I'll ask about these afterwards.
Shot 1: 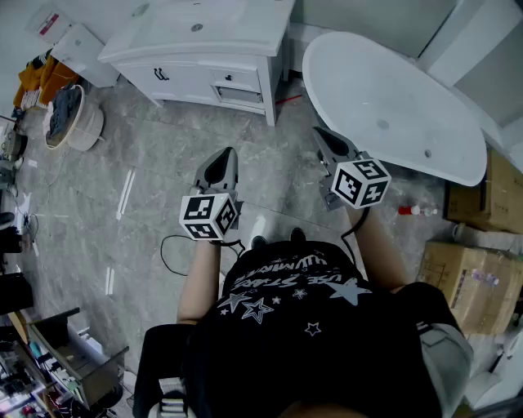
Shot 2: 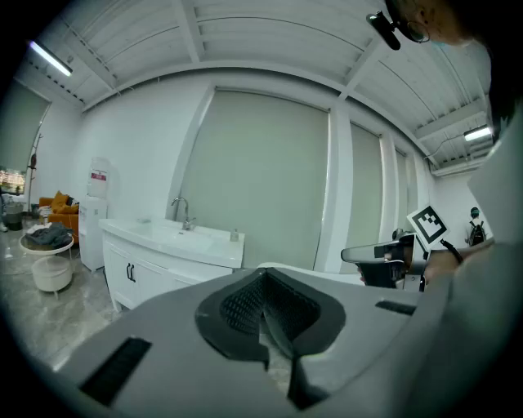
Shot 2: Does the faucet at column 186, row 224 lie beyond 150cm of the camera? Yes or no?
no
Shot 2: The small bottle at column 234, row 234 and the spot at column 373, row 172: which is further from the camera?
spot at column 373, row 172
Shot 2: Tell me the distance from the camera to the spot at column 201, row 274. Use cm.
55
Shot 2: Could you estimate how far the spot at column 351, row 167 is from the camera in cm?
119
